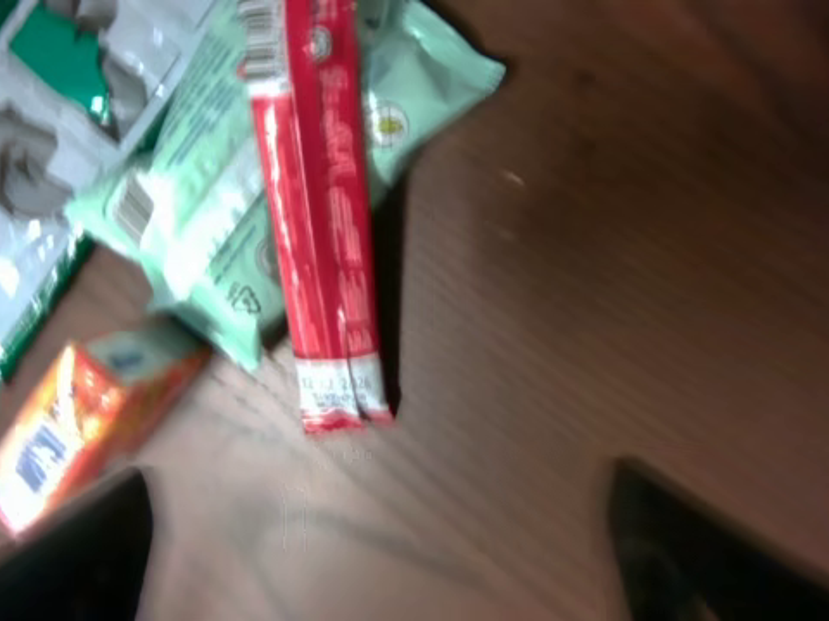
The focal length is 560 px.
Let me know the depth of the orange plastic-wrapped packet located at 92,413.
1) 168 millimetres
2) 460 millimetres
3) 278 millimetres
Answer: 1
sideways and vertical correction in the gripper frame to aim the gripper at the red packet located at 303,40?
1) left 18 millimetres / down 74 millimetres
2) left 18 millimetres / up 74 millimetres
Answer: 2
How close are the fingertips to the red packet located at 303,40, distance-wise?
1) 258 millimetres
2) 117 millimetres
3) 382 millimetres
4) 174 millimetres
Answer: 2
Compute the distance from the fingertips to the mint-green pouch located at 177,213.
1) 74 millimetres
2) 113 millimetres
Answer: 2
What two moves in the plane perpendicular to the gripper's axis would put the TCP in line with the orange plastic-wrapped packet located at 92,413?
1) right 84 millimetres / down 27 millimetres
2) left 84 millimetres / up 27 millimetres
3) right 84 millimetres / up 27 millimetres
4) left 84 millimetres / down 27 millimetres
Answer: 4
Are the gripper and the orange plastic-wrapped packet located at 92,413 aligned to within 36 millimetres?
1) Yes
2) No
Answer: 2
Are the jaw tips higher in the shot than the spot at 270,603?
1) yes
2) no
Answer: 1
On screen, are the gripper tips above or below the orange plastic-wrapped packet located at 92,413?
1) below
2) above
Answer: 1
